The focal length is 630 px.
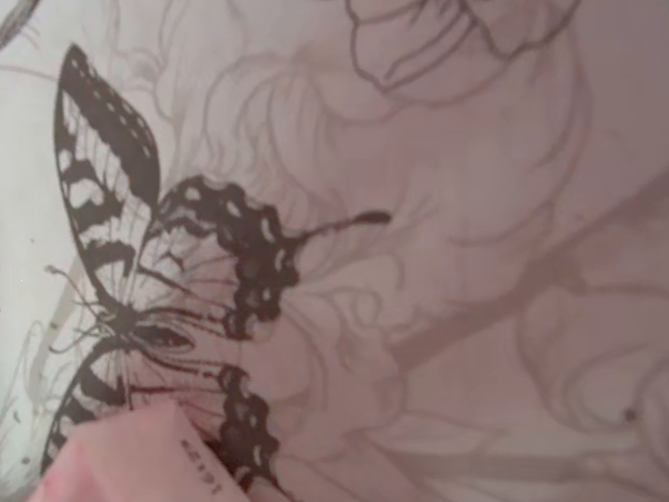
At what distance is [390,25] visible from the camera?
0.302 ft

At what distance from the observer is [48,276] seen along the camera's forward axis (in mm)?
115

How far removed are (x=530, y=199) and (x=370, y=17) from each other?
0.031 meters

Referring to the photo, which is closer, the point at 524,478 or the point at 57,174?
the point at 524,478

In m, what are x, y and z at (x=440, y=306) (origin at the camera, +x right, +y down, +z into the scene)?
(0.014, 0.007, 0.092)

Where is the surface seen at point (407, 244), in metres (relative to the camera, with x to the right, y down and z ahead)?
(0.009, -0.001, 0.093)

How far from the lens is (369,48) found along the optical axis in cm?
9.3

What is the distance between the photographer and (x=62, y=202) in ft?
0.372

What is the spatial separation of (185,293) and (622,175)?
63 mm

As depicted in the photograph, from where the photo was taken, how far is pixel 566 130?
86 mm

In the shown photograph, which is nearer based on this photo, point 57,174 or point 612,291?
point 612,291

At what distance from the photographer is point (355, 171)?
95mm

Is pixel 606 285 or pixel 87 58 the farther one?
pixel 87 58

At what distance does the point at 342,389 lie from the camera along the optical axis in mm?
97

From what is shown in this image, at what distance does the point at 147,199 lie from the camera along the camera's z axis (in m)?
0.107

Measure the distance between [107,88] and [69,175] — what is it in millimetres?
17

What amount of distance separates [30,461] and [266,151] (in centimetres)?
8.0

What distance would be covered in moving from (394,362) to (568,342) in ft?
0.071

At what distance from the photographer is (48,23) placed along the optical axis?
112mm

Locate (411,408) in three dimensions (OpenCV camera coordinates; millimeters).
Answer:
(10, 21, 94)
